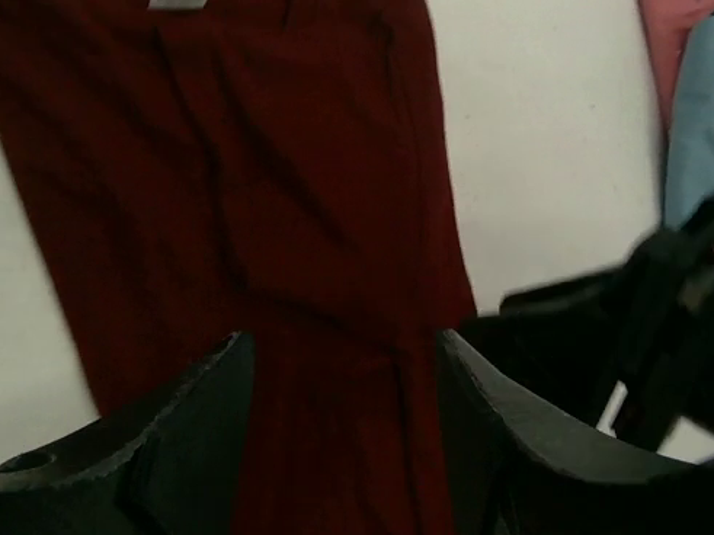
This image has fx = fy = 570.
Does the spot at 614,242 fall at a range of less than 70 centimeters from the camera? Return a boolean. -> True
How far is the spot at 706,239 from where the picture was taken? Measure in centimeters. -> 18.7 centimeters.
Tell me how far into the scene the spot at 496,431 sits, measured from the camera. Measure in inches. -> 3.3 inches.
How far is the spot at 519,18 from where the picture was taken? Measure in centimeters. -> 48.2 centimeters.
